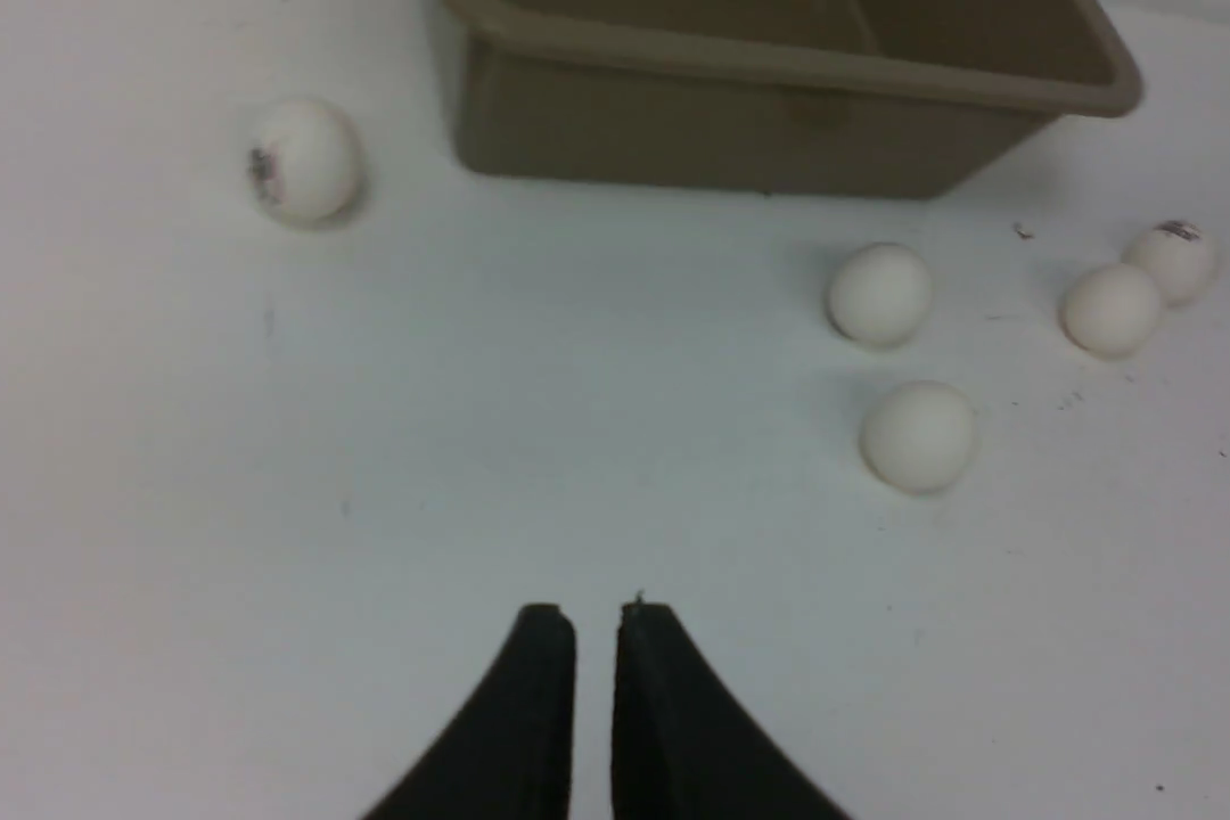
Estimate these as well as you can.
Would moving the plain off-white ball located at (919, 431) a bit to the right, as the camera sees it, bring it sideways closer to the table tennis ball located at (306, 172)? No.
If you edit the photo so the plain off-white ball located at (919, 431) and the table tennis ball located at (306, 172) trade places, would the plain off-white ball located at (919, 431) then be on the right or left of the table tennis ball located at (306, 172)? Left.
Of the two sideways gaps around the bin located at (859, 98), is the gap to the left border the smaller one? No.
